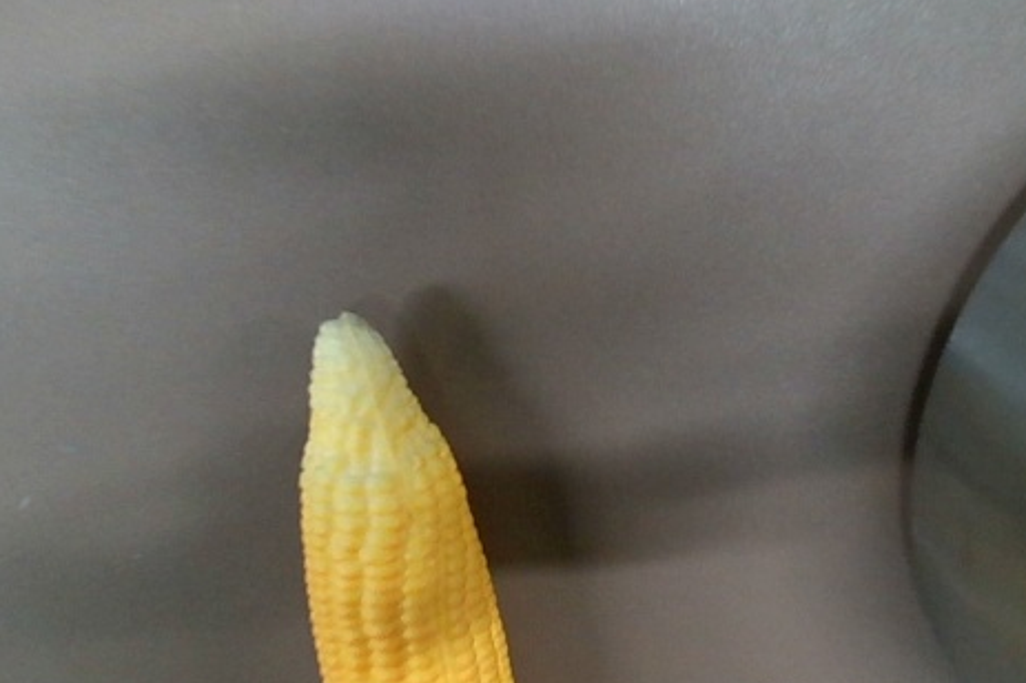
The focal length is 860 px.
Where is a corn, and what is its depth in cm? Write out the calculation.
Location: (417, 679)
Opposite edges: (315, 640), (494, 605)
Size in pixels = √((494 − 315)² + (640 − 605)²) = 182 px
True size ≈ 4.2 cm
Distance = focal length × true size ÷ size in pixels = 860 × 4.2 ÷ 182 = 19.8 cm
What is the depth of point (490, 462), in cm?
22.5
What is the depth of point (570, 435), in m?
0.221
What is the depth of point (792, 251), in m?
0.200
